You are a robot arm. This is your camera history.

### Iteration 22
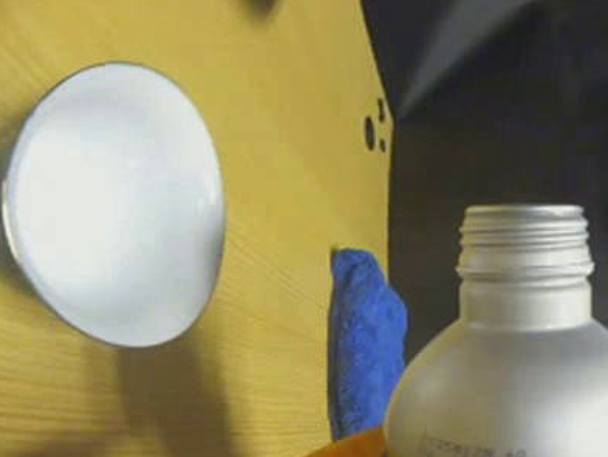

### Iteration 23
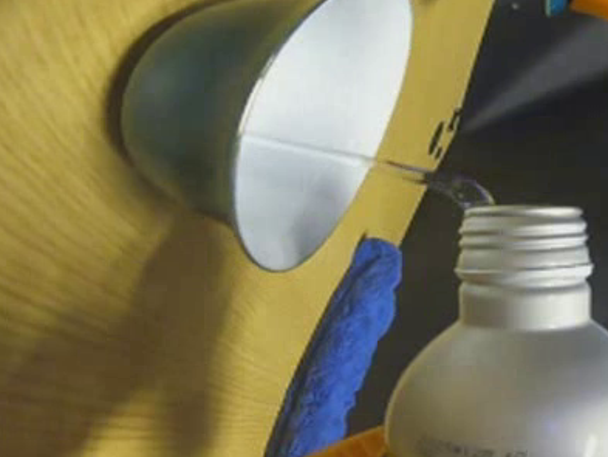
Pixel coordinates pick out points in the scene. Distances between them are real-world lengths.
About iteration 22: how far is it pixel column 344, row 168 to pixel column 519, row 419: 368 mm
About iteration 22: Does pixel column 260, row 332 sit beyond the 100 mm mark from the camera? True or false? true
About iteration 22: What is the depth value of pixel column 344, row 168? 428 mm
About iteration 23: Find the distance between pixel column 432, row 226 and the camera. 564 mm
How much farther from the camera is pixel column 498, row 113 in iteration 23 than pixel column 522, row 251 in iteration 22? 532 mm
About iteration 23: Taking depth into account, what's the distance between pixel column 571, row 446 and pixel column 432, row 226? 511 mm
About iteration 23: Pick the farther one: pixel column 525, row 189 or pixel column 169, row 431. pixel column 525, row 189
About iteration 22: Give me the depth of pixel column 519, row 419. 75 mm
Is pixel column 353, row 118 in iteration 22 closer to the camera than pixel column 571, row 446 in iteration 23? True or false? false
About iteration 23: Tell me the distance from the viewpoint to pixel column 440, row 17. 338 mm
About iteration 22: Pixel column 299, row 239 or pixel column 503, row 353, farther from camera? pixel column 299, row 239
